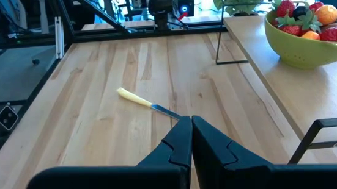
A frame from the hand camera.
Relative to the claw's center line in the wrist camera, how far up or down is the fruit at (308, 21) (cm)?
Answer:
5.4 cm up.
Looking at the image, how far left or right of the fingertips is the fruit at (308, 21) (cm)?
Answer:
18.8 cm right.
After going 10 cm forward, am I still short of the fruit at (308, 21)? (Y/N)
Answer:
Y.
